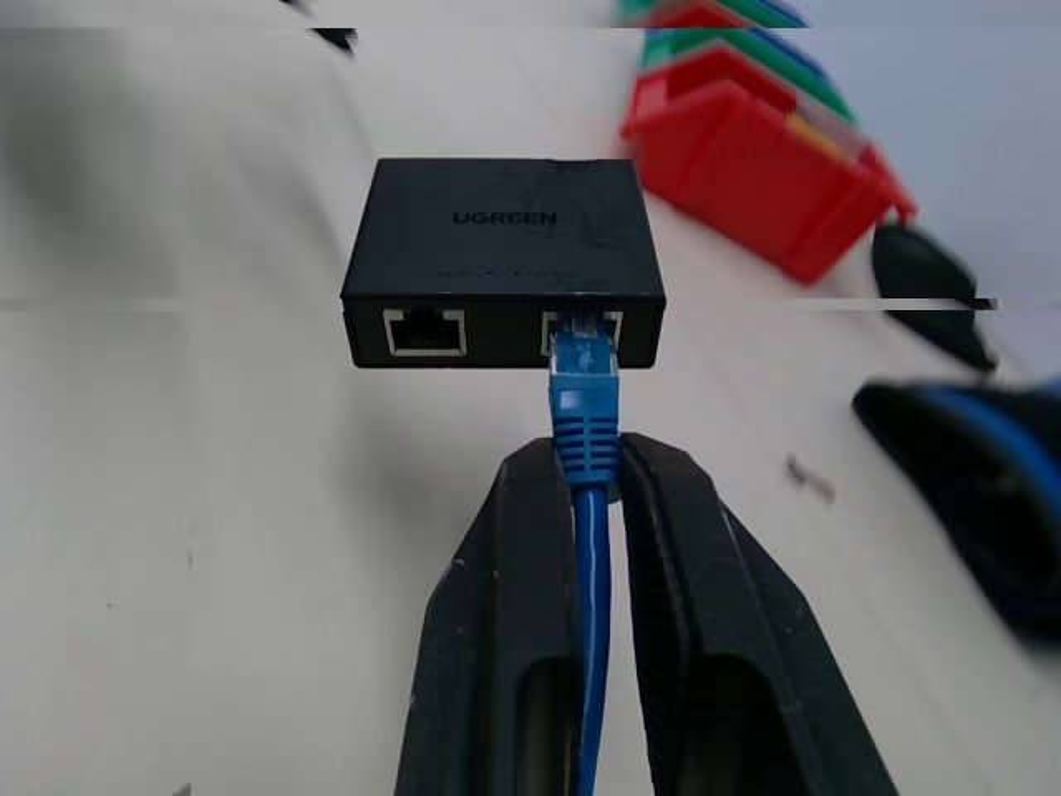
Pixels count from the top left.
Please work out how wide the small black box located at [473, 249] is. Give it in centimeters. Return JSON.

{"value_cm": 5.6}

